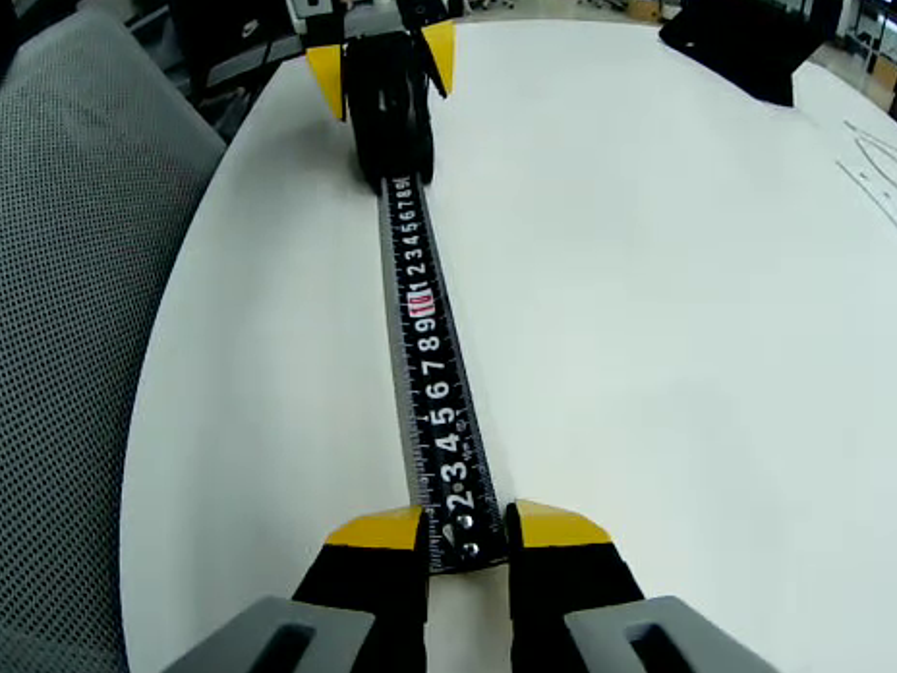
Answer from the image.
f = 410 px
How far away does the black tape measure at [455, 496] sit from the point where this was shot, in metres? 0.121 metres from the camera.
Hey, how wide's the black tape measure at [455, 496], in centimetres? I'd estimate 2.4 centimetres.
